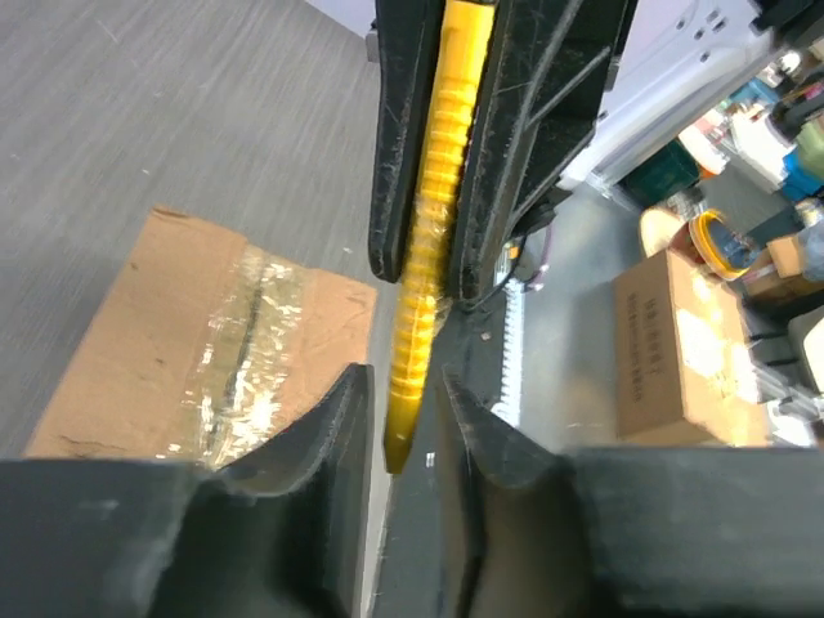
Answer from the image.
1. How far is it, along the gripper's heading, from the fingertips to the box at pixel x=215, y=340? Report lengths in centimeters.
10.0 centimeters
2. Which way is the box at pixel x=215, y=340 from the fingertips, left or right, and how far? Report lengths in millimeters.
left 115 millimeters
